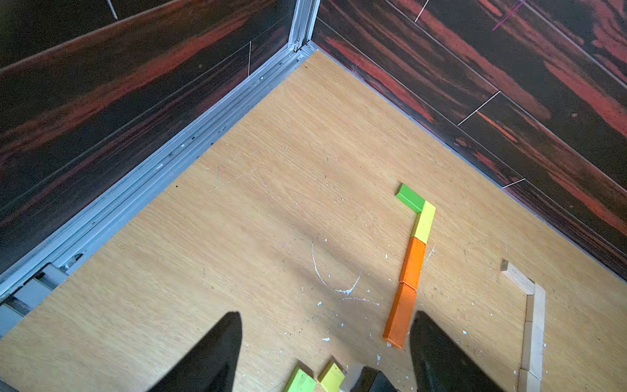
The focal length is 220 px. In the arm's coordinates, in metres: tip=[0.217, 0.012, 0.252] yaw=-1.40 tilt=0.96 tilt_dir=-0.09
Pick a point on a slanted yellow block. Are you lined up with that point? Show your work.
Slanted yellow block: pixel (331, 376)
Where the gripper would land if it went straight down: (259, 312)
Error right in the image: about 0.106 m
Error up in the image: about -0.075 m
Image right, in the arm's axes = (cos(yaw), sin(yaw)) = (cos(-1.40), sin(-1.40)) = (0.170, -0.985)
Image up, in the arm's axes = (-sin(yaw), cos(yaw)) = (0.985, 0.170)
Move = error right * image right + error up * image up = 0.106 * (0.170, -0.985) + (-0.075) * (0.985, 0.170) = (-0.056, -0.117) m
New position = tip + move = (0.217, 0.012) + (-0.056, -0.117) = (0.161, -0.105) m
Length of the move = sqrt((-0.056)^2 + (-0.117)^2) = 0.130 m
Lined up (within 0.02 m)? 0.130 >= 0.02, so no
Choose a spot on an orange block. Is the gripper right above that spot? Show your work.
Orange block: pixel (397, 327)
Where the gripper would land if it went straight down: (259, 312)
Error right in the image: about 0.214 m
Error up in the image: about -0.021 m
Image right, in the arm's axes = (cos(yaw), sin(yaw)) = (cos(-1.40), sin(-1.40)) = (0.170, -0.985)
Image up, in the arm's axes = (-sin(yaw), cos(yaw)) = (0.985, 0.170)
Move = error right * image right + error up * image up = 0.214 * (0.170, -0.985) + (-0.021) * (0.985, 0.170) = (0.016, -0.214) m
New position = tip + move = (0.217, 0.012) + (0.016, -0.214) = (0.233, -0.202) m
Length of the move = sqrt(0.016^2 + (-0.214)^2) = 0.215 m
Lined up (within 0.02 m)? 0.215 >= 0.02, so no
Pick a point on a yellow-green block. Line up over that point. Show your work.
Yellow-green block: pixel (423, 223)
Where the gripper would land if it went straight down: (259, 312)
Error right in the image: about 0.305 m
Error up in the image: about 0.150 m
Image right, in the arm's axes = (cos(yaw), sin(yaw)) = (cos(-1.40), sin(-1.40)) = (0.170, -0.985)
Image up, in the arm's axes = (-sin(yaw), cos(yaw)) = (0.985, 0.170)
Move = error right * image right + error up * image up = 0.305 * (0.170, -0.985) + 0.150 * (0.985, 0.170) = (0.200, -0.275) m
New position = tip + move = (0.217, 0.012) + (0.200, -0.275) = (0.417, -0.263) m
Length of the move = sqrt(0.200^2 + (-0.275)^2) = 0.340 m
Lined up already (within 0.02 m)? 0.340 >= 0.02, so no
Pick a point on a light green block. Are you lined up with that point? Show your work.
Light green block: pixel (408, 196)
Where the gripper would land if it went straight down: (259, 312)
Error right in the image: about 0.278 m
Error up in the image: about 0.203 m
Image right, in the arm's axes = (cos(yaw), sin(yaw)) = (cos(-1.40), sin(-1.40)) = (0.170, -0.985)
Image up, in the arm's axes = (-sin(yaw), cos(yaw)) = (0.985, 0.170)
Move = error right * image right + error up * image up = 0.278 * (0.170, -0.985) + 0.203 * (0.985, 0.170) = (0.247, -0.239) m
New position = tip + move = (0.217, 0.012) + (0.247, -0.239) = (0.464, -0.227) m
Length of the move = sqrt(0.247^2 + (-0.239)^2) = 0.344 m
Lined up (within 0.02 m)? 0.344 >= 0.02, so no
